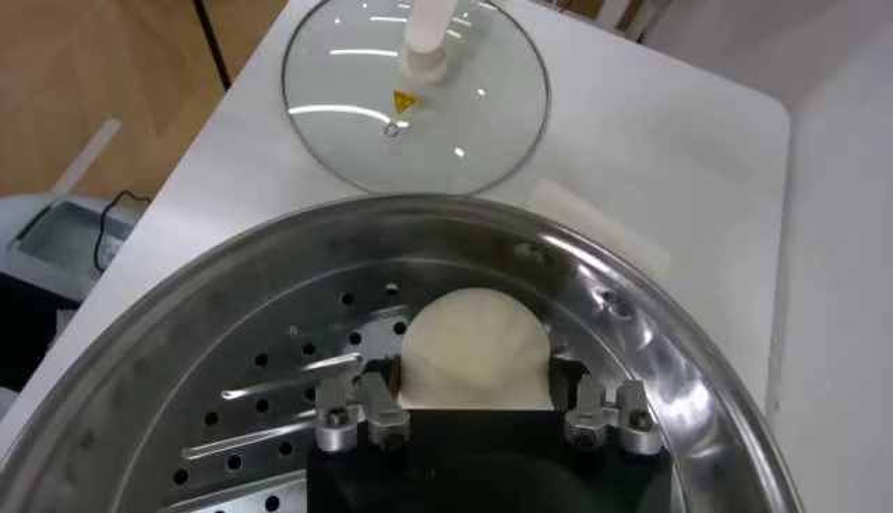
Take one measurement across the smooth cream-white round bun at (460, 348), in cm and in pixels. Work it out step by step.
Real size ≈ 7.4 cm
Endpoints: (401, 348), (550, 348)
Apparent size = 550 - 401 = 149 px
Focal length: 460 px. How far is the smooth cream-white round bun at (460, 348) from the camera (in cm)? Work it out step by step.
Depth = focal length · real size / apparent size = 460 · 7.4 / 149 = 22.8 cm
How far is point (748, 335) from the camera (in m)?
0.439
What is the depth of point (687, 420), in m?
0.205
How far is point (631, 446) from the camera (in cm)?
14.5
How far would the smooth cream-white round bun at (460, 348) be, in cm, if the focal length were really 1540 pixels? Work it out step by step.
Depth = focal length · real size / apparent size = 1540 · 7.4 / 149 = 76.5 cm
